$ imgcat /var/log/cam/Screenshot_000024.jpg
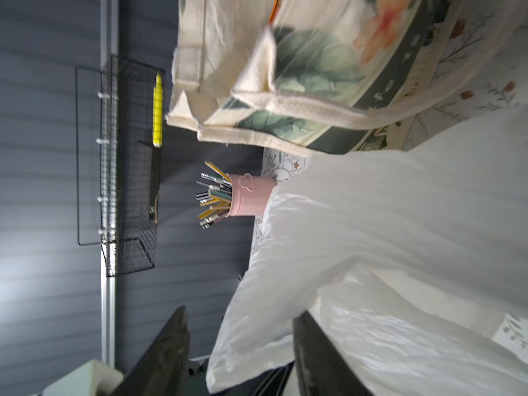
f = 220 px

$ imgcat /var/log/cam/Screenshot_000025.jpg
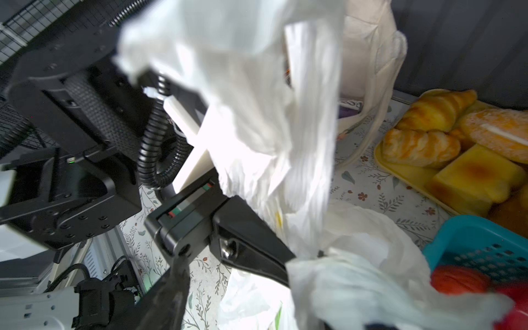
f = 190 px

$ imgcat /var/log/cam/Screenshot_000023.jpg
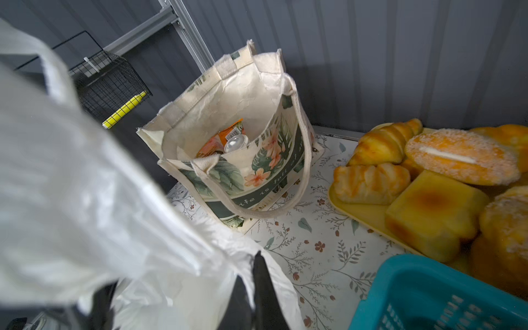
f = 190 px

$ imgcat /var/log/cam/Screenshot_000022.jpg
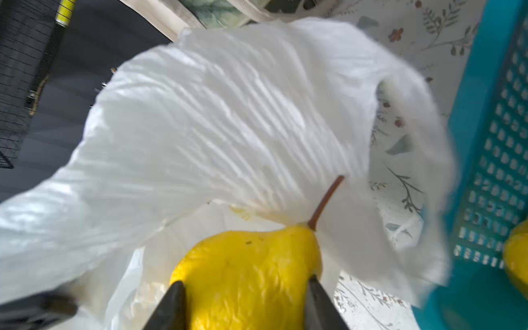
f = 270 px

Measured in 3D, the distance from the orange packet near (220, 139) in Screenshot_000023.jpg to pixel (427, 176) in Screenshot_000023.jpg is 14.3 inches.
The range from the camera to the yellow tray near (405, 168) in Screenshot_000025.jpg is 14.4 inches.
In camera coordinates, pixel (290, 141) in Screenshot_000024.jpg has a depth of 8.2 inches.
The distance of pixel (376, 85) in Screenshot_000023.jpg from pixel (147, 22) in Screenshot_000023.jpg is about 23.8 inches.
